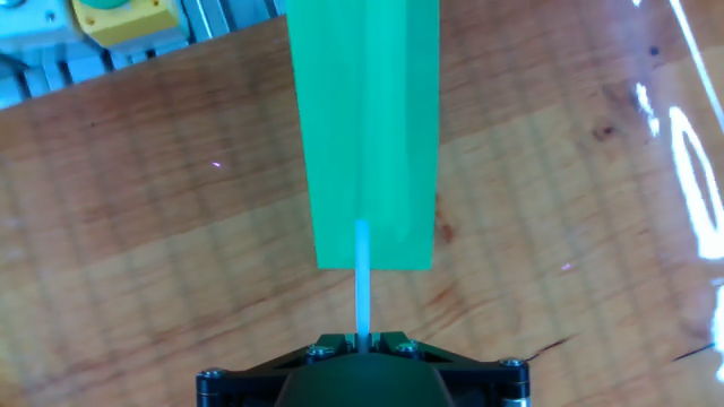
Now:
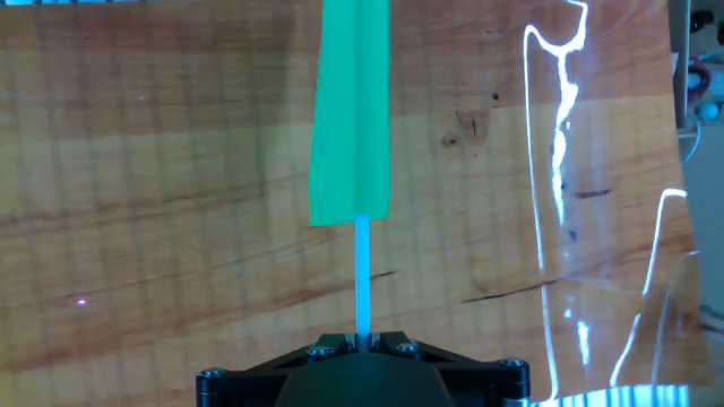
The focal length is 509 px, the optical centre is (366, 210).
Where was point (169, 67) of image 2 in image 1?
[202, 134]
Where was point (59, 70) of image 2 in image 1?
[68, 175]
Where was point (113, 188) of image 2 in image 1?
[168, 310]
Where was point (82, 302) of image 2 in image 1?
out of view
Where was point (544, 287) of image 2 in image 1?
out of view
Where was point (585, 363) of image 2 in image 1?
out of view
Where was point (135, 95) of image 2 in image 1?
[168, 182]
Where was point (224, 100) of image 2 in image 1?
[282, 158]
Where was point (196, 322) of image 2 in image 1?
out of view
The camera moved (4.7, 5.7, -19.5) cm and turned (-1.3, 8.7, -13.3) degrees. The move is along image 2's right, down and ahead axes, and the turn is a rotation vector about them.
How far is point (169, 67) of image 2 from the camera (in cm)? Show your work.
In image 1: (202, 134)
Lens distortion: small
Corrected for the turn = (202, 134) rotated by (1.3, -8.7, 13.3) degrees = (137, 70)
Disparity in x = 137 - 169 = -32 px
Pixels from centre = 137 - 366 = -229 px
Depth = (focal length * move right - pixels from centre * move ahead) / disparity = (509 * 4.7 - (-229) * (-19.5)) / (-32) = (2392.3 - 4465.5) / (-32) = -2073.2 / (-32) = 64.8 cm
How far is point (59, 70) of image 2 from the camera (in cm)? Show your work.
In image 1: (68, 175)
Lens distortion: small
Corrected for the turn = (68, 175) rotated by (1.3, -8.7, 13.3) degrees = (-27, 74)
Disparity in x = -27 - 59 = -86 px
Pixels from centre = -27 - 366 = -393 px
Depth = (focal length * move right - pixels from centre * move ahead) / disparity = (509 * 4.7 - (-393) * (-19.5)) / (-86) = (2392.3 - 7663.5) / (-86) = -5271.2 / (-86) = 61.3 cm
